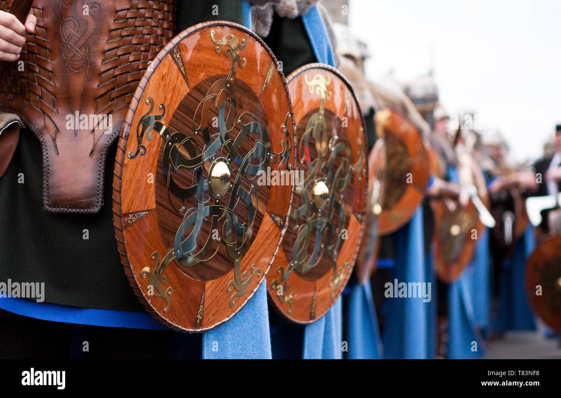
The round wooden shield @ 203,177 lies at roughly 6.3 feet from the camera.
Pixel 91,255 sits 6.2 feet from the camera.
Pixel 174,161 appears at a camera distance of 6.1 feet.
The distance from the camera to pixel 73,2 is 6.2 feet.
